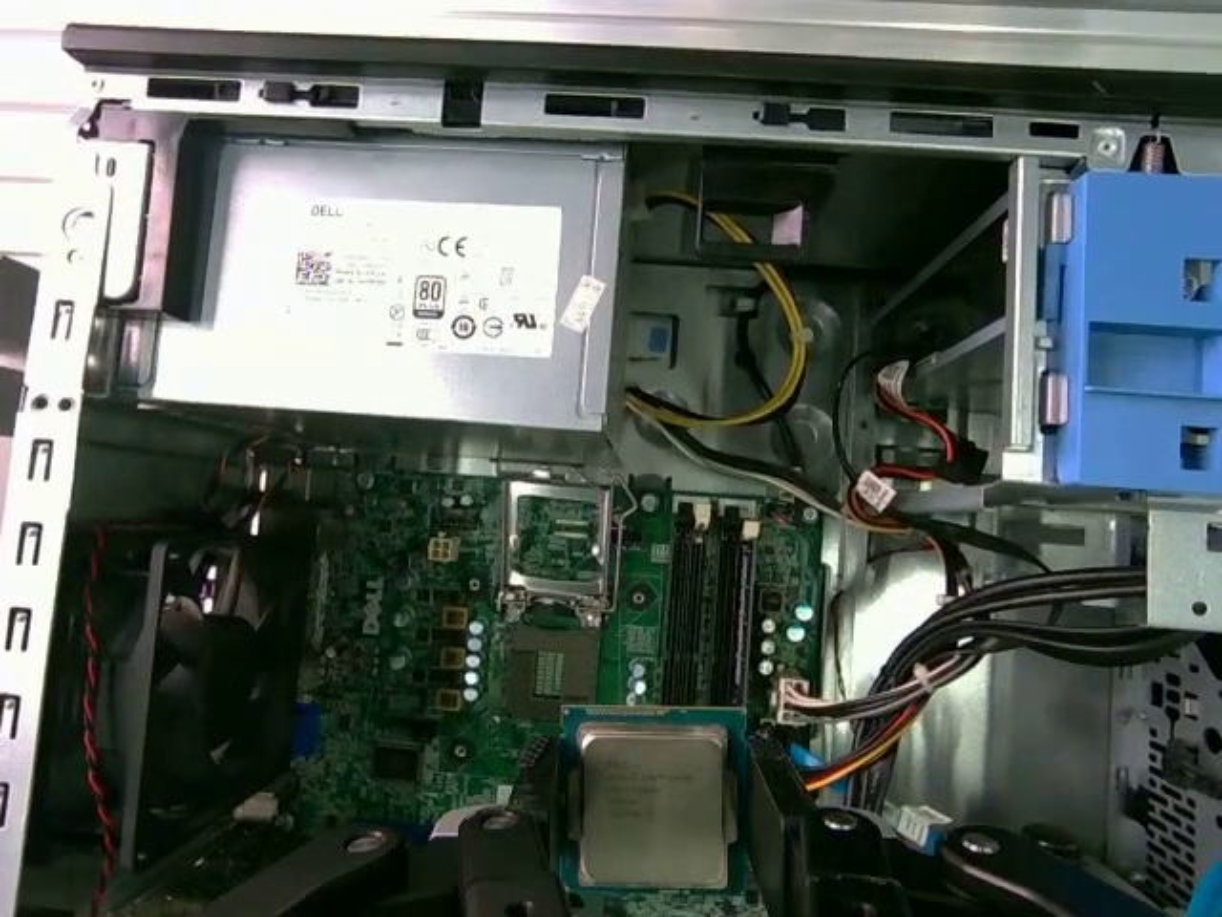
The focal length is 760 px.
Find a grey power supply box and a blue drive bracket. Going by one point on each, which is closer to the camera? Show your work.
Grey power supply box: pixel (417, 277), depth ~ 21.1 cm
Blue drive bracket: pixel (1138, 310), depth ~ 18.9 cm
Compare the depths: 18.9 < 21.1
Closer to the camera: blue drive bracket
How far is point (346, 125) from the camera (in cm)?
20.7
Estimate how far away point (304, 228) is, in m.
0.213
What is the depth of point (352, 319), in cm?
21.1
